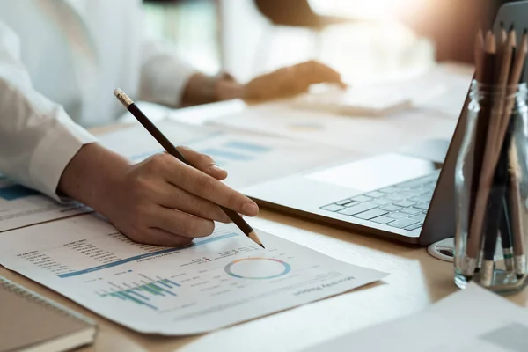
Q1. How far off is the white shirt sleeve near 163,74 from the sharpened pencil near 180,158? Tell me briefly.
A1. ~79.9cm

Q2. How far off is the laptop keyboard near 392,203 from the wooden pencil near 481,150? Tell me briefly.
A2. ~22.1cm

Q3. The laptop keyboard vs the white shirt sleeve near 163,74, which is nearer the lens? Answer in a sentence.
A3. I'd say the laptop keyboard.

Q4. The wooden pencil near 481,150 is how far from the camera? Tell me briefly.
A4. Close to 83.4cm.

